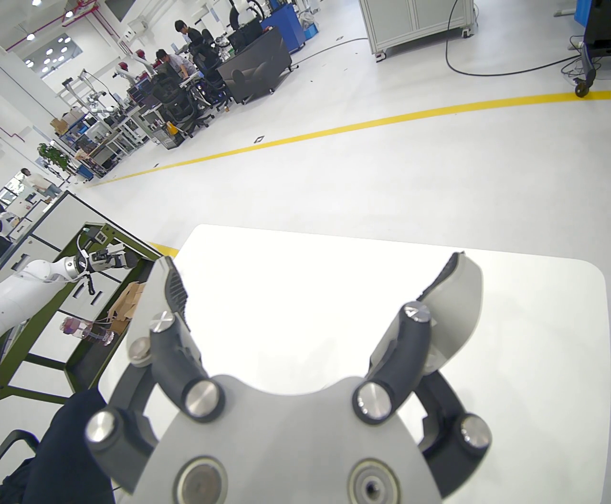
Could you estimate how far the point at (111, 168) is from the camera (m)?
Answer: 4.796 metres.
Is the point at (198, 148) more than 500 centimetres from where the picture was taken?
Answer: no
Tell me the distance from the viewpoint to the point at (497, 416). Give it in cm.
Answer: It's about 25.4 centimetres away.
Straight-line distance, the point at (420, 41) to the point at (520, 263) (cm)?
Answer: Approximately 333.1 centimetres.
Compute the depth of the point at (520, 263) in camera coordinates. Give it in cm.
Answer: Close to 33.1 centimetres.
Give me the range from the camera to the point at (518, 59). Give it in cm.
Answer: I'd estimate 153.0 centimetres.
